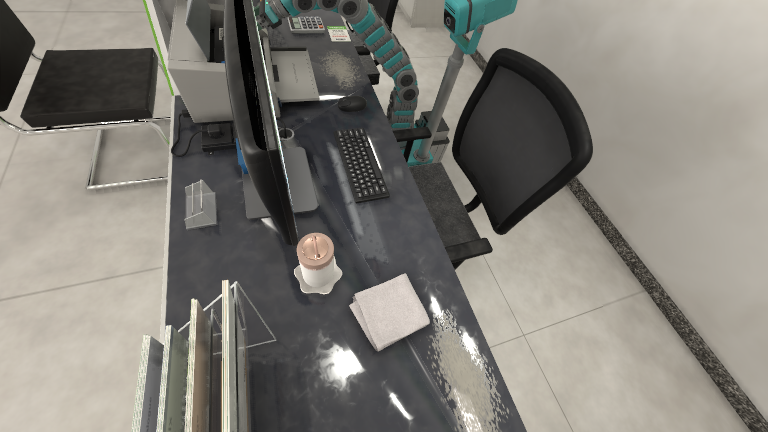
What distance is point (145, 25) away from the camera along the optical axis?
240.0cm

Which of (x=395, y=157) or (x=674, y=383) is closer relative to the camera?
(x=395, y=157)

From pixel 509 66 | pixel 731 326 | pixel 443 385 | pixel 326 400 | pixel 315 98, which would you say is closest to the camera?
pixel 326 400

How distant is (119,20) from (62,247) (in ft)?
6.75

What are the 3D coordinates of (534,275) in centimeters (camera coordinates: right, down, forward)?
(86.5, 34.2, 170.9)

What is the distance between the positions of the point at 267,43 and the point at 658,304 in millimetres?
2387

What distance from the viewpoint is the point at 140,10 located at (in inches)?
98.26

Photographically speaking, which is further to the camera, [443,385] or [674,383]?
[674,383]

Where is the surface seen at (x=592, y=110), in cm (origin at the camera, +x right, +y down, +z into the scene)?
(131.4, -66.5, 187.3)

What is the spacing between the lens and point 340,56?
1264 mm

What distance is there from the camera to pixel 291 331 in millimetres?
676

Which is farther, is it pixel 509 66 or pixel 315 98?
pixel 315 98

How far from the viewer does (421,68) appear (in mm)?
2645

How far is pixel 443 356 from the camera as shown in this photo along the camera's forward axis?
0.69m

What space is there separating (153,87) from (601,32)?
8.036ft

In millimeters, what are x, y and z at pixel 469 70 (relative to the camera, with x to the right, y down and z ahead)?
(788, -1341, 2740)

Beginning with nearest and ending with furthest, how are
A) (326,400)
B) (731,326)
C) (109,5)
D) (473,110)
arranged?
1. (326,400)
2. (473,110)
3. (731,326)
4. (109,5)

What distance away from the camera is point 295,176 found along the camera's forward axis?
35.05 inches

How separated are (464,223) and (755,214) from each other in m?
1.29

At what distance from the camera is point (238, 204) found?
82.6 cm

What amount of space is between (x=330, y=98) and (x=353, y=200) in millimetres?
467

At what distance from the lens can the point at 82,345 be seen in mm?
1230

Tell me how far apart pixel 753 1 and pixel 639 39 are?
0.41 metres
